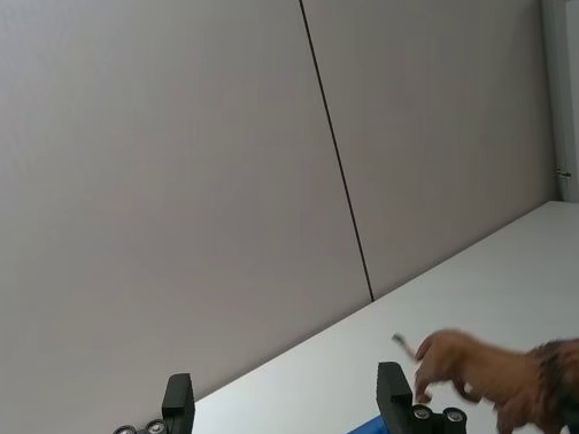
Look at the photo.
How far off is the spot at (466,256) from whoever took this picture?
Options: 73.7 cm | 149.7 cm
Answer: 73.7 cm
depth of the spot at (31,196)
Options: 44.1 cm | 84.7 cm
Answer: 44.1 cm
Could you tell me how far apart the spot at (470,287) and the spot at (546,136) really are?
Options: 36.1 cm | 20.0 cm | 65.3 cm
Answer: 36.1 cm
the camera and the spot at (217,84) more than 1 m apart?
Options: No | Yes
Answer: No
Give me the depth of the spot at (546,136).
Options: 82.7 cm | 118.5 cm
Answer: 82.7 cm
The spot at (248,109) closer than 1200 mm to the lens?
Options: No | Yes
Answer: Yes
